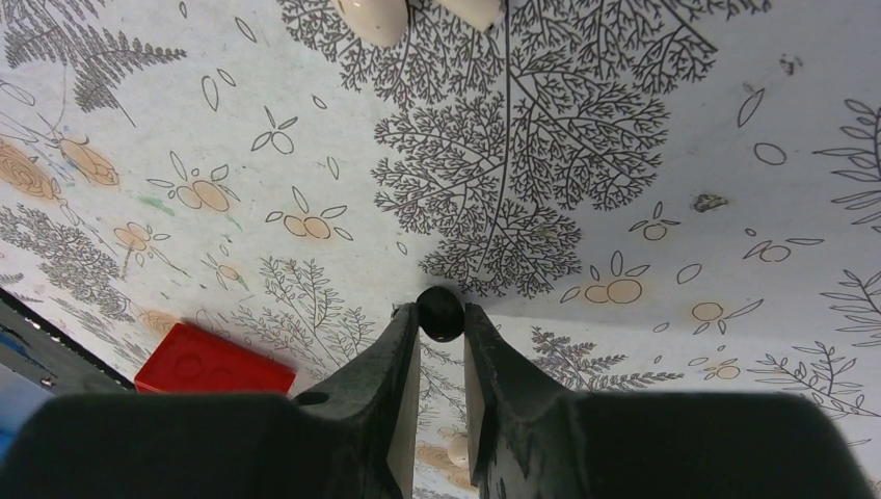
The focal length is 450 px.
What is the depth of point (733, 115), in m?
0.087
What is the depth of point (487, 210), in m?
0.121
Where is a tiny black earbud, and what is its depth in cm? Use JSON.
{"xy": [441, 312], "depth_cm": 14.7}
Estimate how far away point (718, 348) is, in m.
0.140
